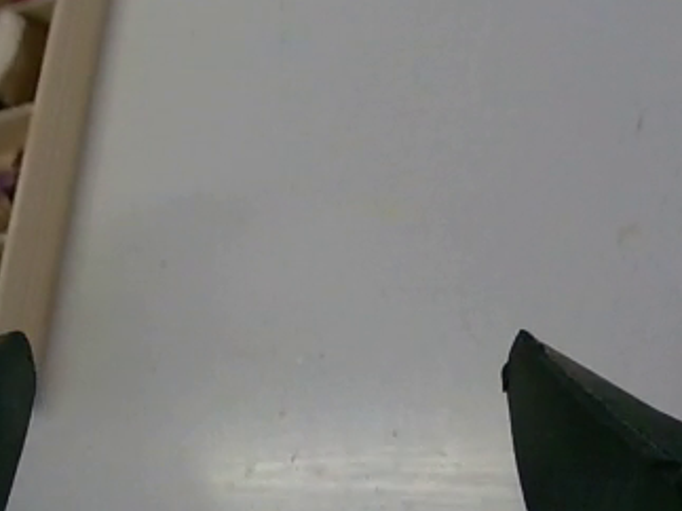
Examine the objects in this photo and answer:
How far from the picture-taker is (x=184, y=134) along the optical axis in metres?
0.608

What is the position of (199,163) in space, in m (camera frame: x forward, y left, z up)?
(0.591, 0.102, 0.066)

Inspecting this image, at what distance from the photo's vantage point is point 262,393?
50.1 cm

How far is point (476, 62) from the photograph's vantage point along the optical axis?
51.9cm

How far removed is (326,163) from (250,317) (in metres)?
0.111

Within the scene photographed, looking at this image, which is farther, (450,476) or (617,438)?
(450,476)

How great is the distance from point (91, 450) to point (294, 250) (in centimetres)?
19.1

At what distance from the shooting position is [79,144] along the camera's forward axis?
64.9 centimetres

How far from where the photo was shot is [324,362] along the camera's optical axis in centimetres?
49.2

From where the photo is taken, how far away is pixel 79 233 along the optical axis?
2.035 feet

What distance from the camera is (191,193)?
58.4cm

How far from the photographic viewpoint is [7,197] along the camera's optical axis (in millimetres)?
596

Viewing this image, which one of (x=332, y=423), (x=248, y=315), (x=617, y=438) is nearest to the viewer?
(x=617, y=438)

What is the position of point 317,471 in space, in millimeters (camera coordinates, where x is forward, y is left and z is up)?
(469, 13, -122)

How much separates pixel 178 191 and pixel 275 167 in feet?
0.263

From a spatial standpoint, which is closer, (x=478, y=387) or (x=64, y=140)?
(x=478, y=387)

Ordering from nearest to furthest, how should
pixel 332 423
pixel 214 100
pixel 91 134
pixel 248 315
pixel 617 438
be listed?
pixel 617 438
pixel 332 423
pixel 248 315
pixel 214 100
pixel 91 134

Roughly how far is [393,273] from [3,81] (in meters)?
0.369

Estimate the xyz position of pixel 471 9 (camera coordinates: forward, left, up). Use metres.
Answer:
(0.534, -0.083, 0.157)

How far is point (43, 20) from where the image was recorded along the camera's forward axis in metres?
0.677

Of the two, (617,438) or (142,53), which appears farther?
(142,53)

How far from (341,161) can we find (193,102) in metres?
0.146

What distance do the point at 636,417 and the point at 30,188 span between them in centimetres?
56.2
